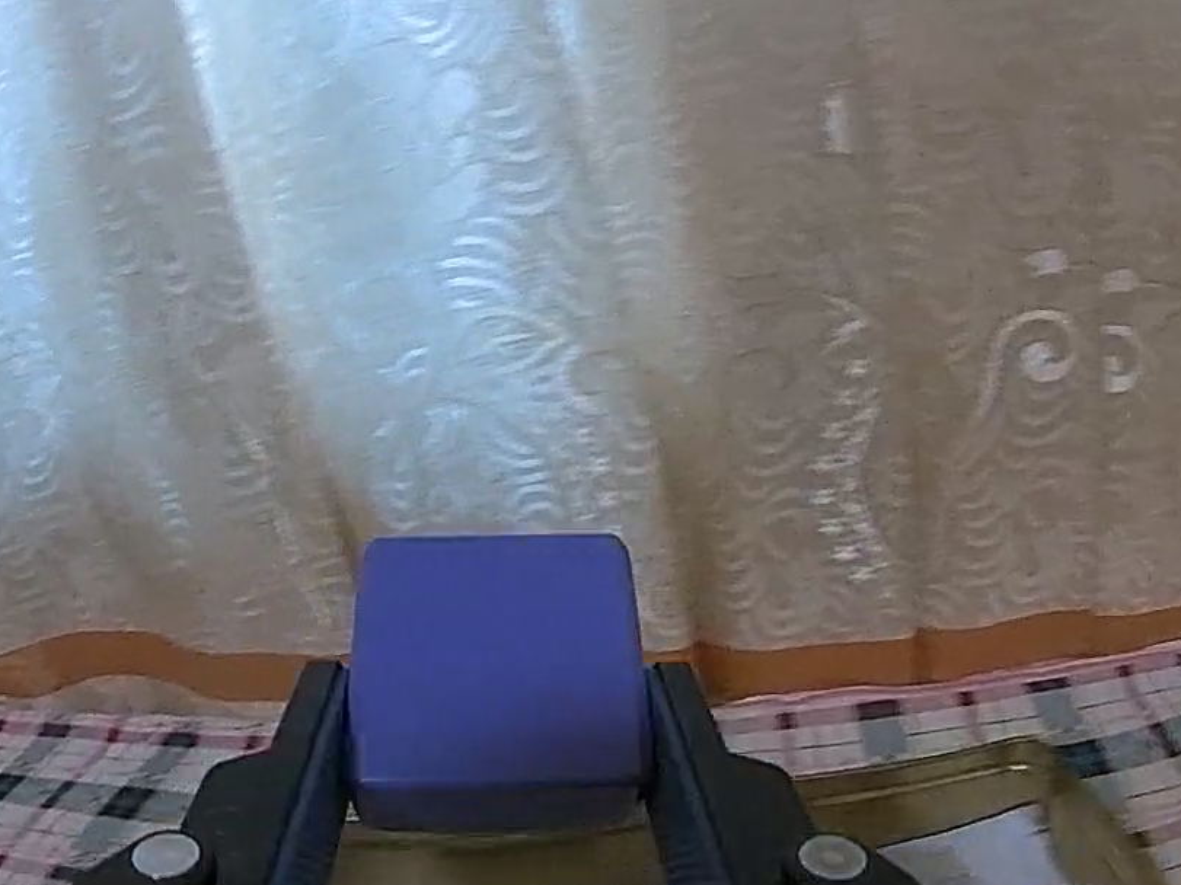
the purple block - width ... 38 mm
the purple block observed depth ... 109 mm
